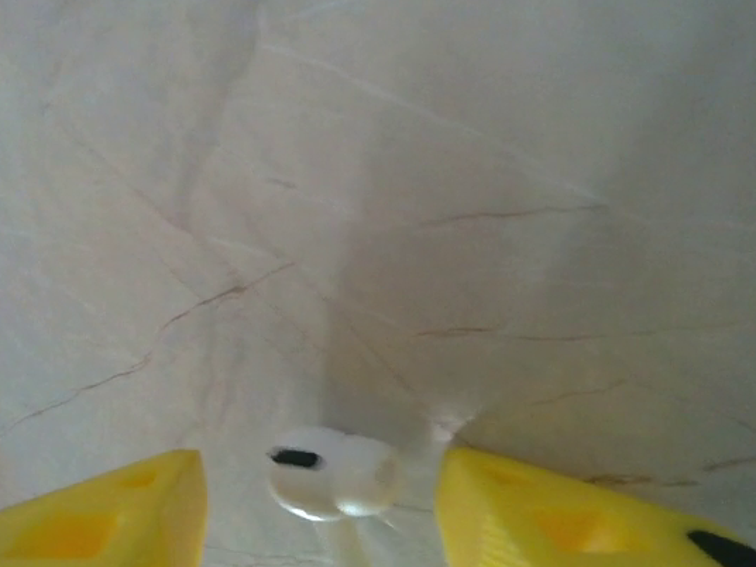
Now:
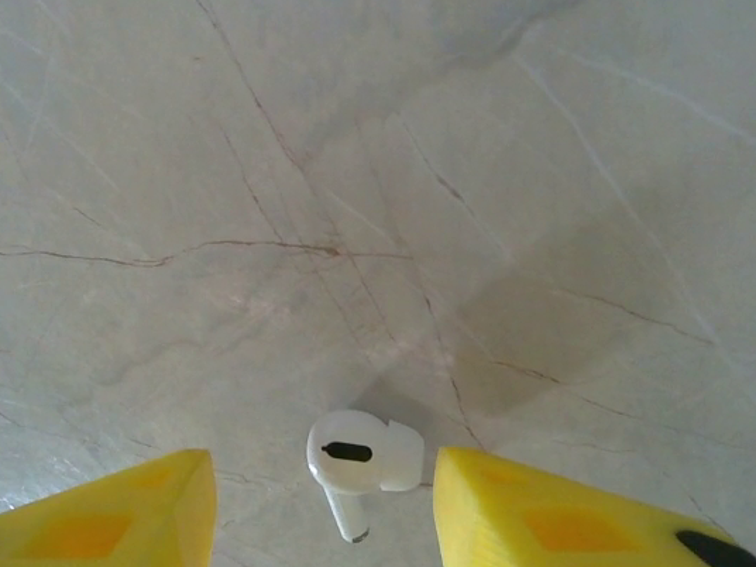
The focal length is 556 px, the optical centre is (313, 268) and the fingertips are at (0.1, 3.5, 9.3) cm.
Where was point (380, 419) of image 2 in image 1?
[341, 432]
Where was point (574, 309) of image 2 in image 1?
[446, 240]
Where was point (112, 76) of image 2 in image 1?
[62, 227]
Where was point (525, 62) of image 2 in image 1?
[271, 44]
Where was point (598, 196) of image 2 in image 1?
[391, 118]
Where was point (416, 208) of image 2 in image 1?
[271, 215]
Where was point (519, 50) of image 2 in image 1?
[262, 37]
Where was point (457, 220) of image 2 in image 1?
[304, 208]
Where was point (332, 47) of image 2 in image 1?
[155, 120]
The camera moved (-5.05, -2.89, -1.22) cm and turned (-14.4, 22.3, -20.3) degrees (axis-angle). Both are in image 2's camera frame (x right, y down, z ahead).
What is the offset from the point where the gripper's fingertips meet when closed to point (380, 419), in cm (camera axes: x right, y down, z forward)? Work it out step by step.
Match in image 1: (341, 432)
Lens distortion: small
Without the rotation = (341, 432) rotated by (14.4, -22.3, 20.3) degrees = (87, 255)
Parallax in x = 87 − 380 = -293 px
Pixels from centre = 87 − 313 = -226 px
Depth = (focal length × move right − pixels from centre × move ahead) ÷ parallax = (556 × (-5.05) − (-226) × (-1.22)) ÷ (-293) = (-2807.8 − 275.72) ÷ (-293) = -3083.52 ÷ (-293) = 10.5 cm
Right of the camera = (x − centre x) × depth ÷ focal length = (380 − 313) × 10.5 ÷ 556 = 1.3 cm
Down from the camera = (y − centre y) × depth ÷ focal length = (419 − 268) × 10.5 ÷ 556 = 2.9 cm
Offset = (right, down, depth) − fingertips = (1.3, 2.9, 10.5) − (0.1, 3.5, 9.3) = (1.2, -0.6, 1.2) cm
Between the fingers? maybe
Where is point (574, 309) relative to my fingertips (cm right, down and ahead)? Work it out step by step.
Match in image 1: (446, 240)
Lens distortion: small
Without the rotation = (446, 240) rotated by (14.4, -22.3, 20.3) degrees = (258, 109)
Parallax in x = 258 − 574 = -316 px
Pixels from centre = 258 − 313 = -55 px
Depth = (focal length × move right − pixels from centre × move ahead) ÷ parallax = (556 × (-5.05) − (-55) × (-1.22)) ÷ (-316) = (-2807.8 − 67.1) ÷ (-316) = -2874.9 ÷ (-316) = 9.1 cm
Right of the camera = (x − centre x) × depth ÷ focal length = (574 − 313) × 9.1 ÷ 556 = 4.3 cm
Down from the camera = (y − centre y) × depth ÷ focal length = (309 − 268) × 9.1 ÷ 556 = 0.7 cm
Offset = (right, down, depth) − fingertips = (4.3, 0.7, 9.1) − (0.1, 3.5, 9.3) = (4.2, -2.8, -0.2) cm
Between the fingers? no
